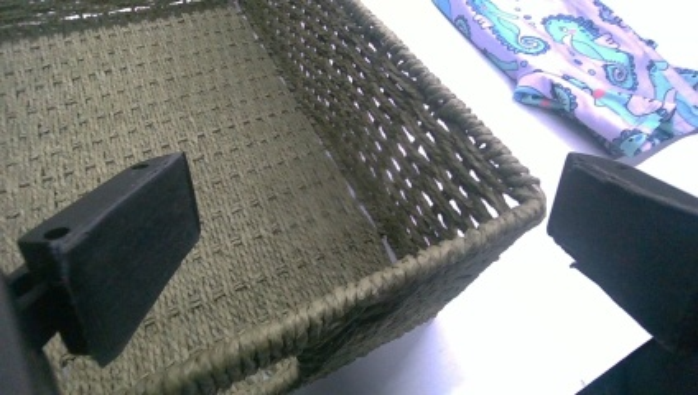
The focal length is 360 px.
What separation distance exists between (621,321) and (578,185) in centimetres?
20.5

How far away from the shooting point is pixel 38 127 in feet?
0.835

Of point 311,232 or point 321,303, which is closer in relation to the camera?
point 321,303

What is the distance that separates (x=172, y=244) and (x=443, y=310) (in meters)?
0.174

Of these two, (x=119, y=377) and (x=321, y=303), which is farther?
(x=119, y=377)

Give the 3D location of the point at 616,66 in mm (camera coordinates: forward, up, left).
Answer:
(334, 124, -252)

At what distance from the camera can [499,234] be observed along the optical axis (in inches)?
4.19

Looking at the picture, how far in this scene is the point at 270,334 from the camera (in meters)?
0.083

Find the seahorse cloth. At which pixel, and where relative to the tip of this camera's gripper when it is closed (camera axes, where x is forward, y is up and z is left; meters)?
(577, 66), offset (0.216, 0.115, -0.204)

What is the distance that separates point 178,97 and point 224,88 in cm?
3.7

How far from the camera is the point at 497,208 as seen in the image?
0.422 feet

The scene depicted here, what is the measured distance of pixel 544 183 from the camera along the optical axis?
0.278 m

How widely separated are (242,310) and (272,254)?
0.037 metres

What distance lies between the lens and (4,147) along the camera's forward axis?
24.2 centimetres

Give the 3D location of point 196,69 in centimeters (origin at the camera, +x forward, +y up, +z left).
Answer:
(30.7, 11.1, 13.2)

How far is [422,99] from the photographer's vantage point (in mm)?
151

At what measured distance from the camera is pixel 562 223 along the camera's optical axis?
8.2cm

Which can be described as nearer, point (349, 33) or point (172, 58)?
point (349, 33)
